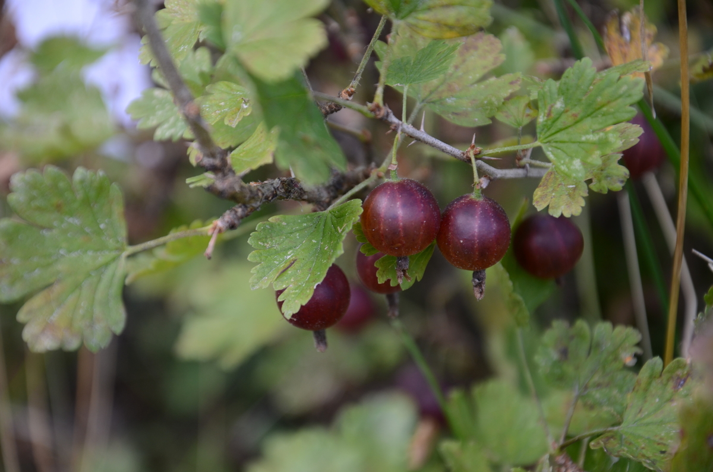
Prompt: For a two-finger grasp, how wide is the dark red gooseberry located at column 400, row 217 in cm? Number only.
Response: 1.3

Prompt: Report the depth value at the dark red gooseberry located at column 400, row 217. Give it in cm. Number only.
Response: 9.7

Prompt: How far is the green leaf located at column 462, row 79 from me, looking through this camera in cm? Number only.
Response: 11.7

